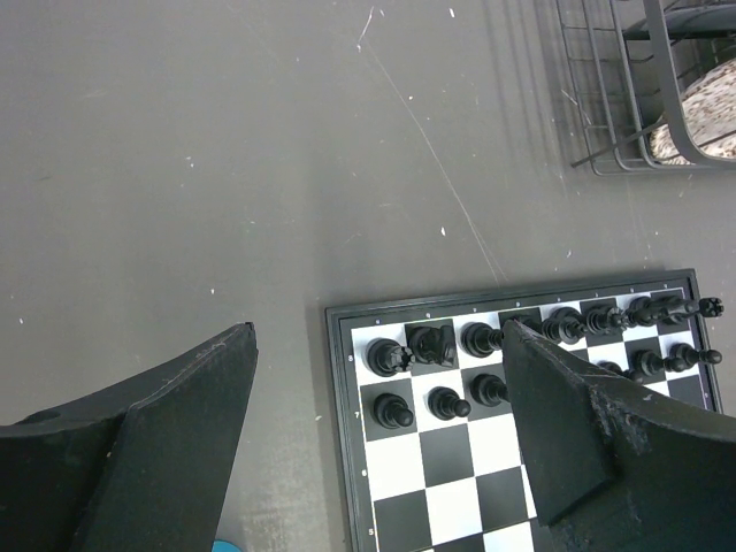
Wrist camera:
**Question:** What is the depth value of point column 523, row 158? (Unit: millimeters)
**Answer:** approx. 367 millimeters

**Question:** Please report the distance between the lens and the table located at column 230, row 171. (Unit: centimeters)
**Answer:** approx. 30 centimeters

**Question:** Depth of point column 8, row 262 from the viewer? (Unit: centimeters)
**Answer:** approx. 26 centimeters

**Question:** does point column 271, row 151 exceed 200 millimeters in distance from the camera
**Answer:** yep

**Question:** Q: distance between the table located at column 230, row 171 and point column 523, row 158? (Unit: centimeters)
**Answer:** approx. 23 centimeters

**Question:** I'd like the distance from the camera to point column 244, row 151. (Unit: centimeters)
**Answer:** approx. 30 centimeters

